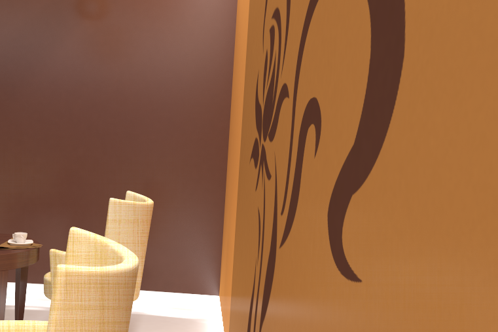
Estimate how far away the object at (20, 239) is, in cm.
358.5
